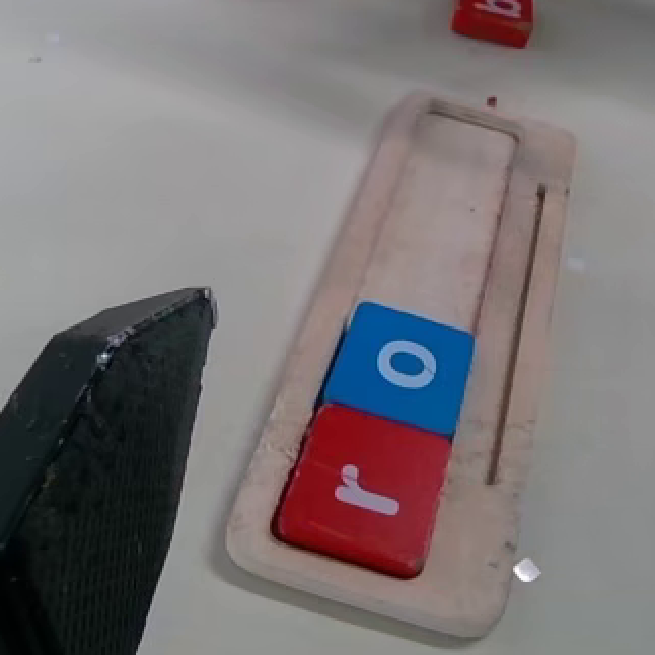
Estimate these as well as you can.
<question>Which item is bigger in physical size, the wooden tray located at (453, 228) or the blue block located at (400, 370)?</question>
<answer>The wooden tray</answer>
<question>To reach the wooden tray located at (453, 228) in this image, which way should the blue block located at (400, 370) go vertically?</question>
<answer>Up</answer>
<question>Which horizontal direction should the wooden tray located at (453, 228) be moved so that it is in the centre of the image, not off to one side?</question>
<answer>Left</answer>
